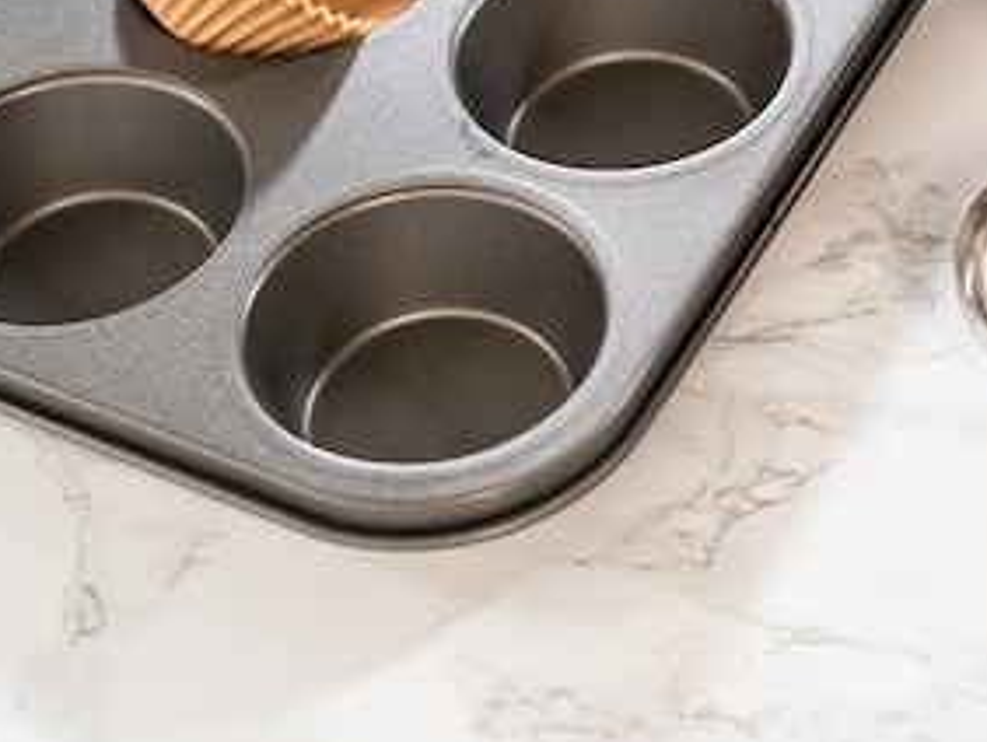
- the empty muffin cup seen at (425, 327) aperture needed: 7 cm
